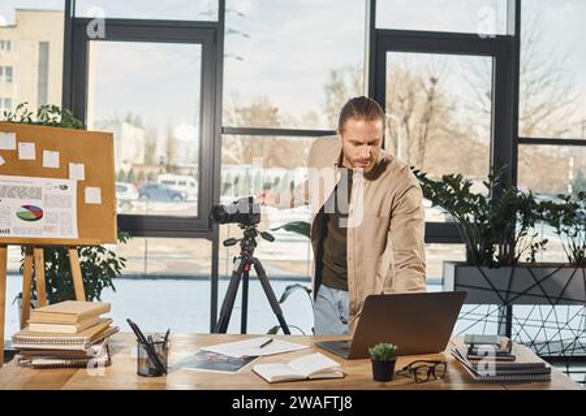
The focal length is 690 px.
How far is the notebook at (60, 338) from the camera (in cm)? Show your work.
Edges: (11, 345), (117, 329)
Real size ≈ 29.4 cm
Apparent size = √((117 - 11)² + (345 - 329)²) = 107 px
Distance from the camera = focal length · real size / apparent size = 690 · 29.4 / 107 = 189.6 cm
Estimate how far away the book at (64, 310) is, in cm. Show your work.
Edges: (31, 312), (109, 312)
Real size ≈ 22.3 cm
Apparent size = 109 - 31 = 78 px
Distance from the camera = focal length · real size / apparent size = 690 · 22.3 / 78 = 197.3 cm
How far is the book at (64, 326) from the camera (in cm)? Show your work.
Edges: (26, 327), (101, 320)
Real size ≈ 21.2 cm
Apparent size = √((101 - 26)² + (327 - 320)²) = 75 px
Distance from the camera = focal length · real size / apparent size = 690 · 21.2 / 75 = 195.0 cm
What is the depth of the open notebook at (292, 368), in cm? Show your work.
Edges: (253, 370), (340, 364)
Real size ≈ 23.3 cm
Apparent size = √((340 - 253)² + (370 - 364)²) = 87 px
Distance from the camera = focal length · real size / apparent size = 690 · 23.3 / 87 = 184.8 cm
